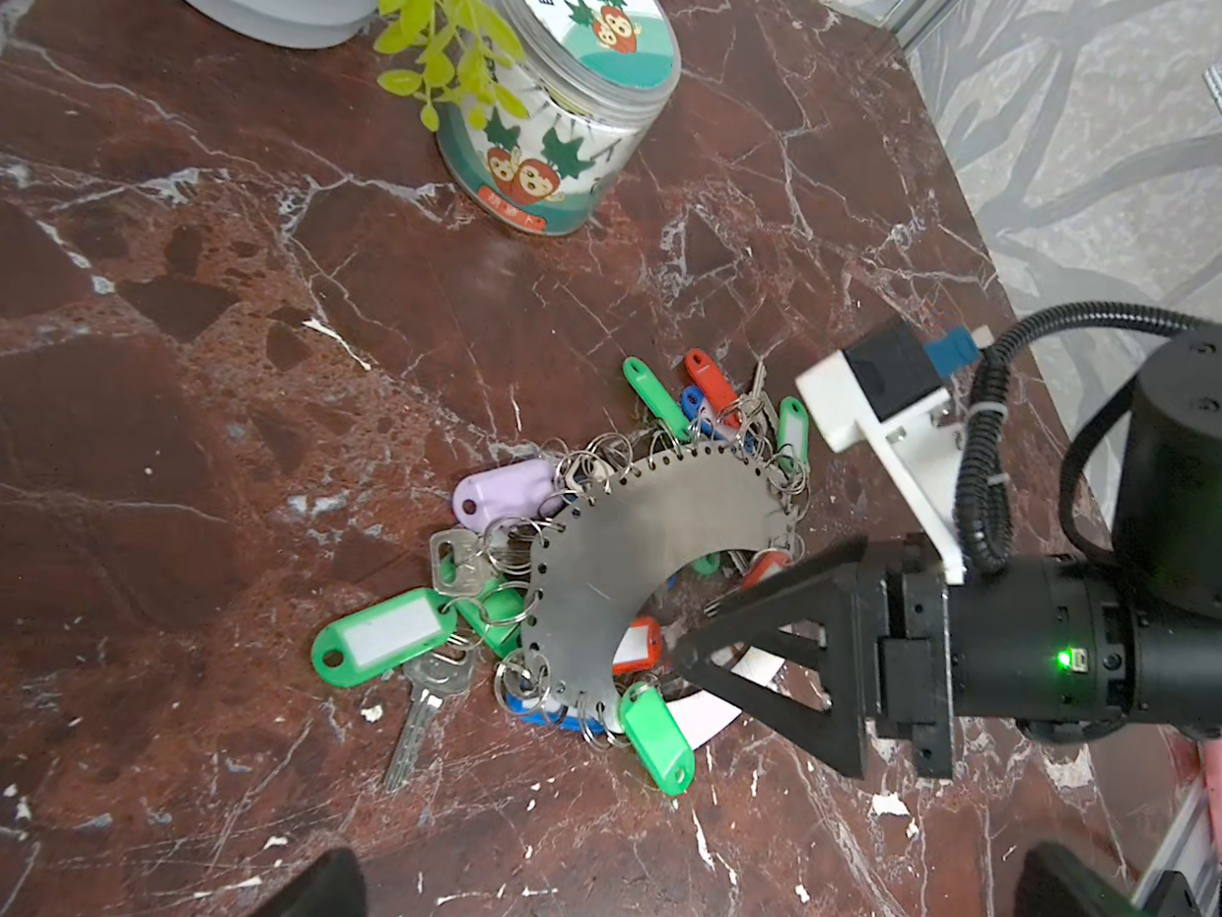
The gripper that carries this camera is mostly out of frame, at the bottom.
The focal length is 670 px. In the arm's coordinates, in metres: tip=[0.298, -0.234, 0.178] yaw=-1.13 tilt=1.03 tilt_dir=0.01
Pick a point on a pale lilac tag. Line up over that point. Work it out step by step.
Pale lilac tag: at (502, 500)
Where the gripper would land: (394, 864)
Error right in the image: about 0.018 m
Error up in the image: about 0.124 m
Image right, in the arm's axes = (cos(yaw), sin(yaw)) = (cos(-1.13), sin(-1.13)) = (0.427, -0.904)
Image up, in the arm's axes = (-sin(yaw), cos(yaw)) = (0.904, 0.427)
Move = error right * image right + error up * image up = 0.018 * (0.427, -0.904) + 0.124 * (0.904, 0.427) = (0.120, 0.037) m
Target = tip + move = (0.298, -0.234) + (0.120, 0.037) = (0.418, -0.197) m
Distance to move = sqrt(0.120^2 + 0.037^2) = 0.126 m
Lined up before the move (within 0.02 m)? 0.126 >= 0.02, so no
